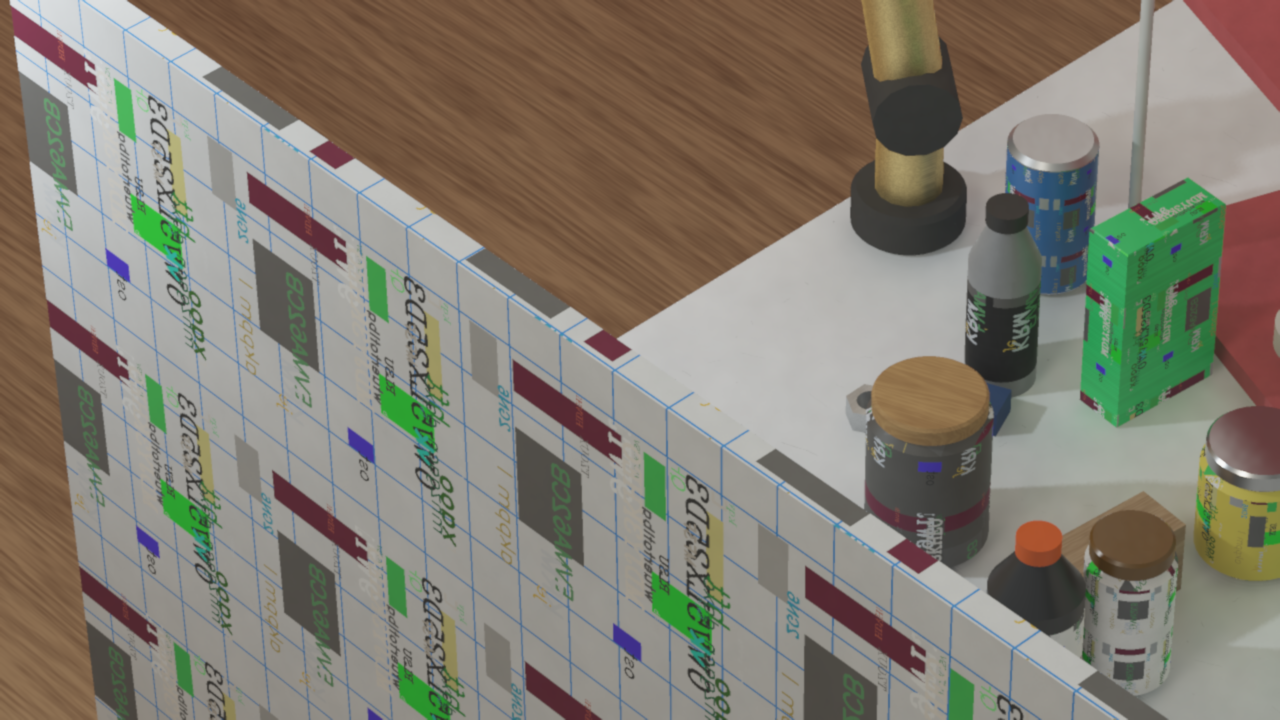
[request] how far away is the jar seen at (931, 456) from the camera in this shot
[reply] 10.6 ft
[request] how far away is the can seen at (1056, 193) from the camera in this shot
[reply] 11.4 ft
[request] Does the gap between the lens and the bottle seen at (1004, 297) exceed 20 ft? True or false?
[reply] false
[request] I need to know which is nearer the camera, the point at (160, 461) or the point at (864, 122).
[reply] the point at (160, 461)
[request] How much distance separates the camera from the point at (993, 278)?
[reply] 11.1 ft
[request] How far into the scene is the point at (966, 355), counting from the camera?
[reply] 11.3 ft
[request] farther from camera: the point at (1012, 89) or the point at (1198, 299)?
[reply] the point at (1012, 89)
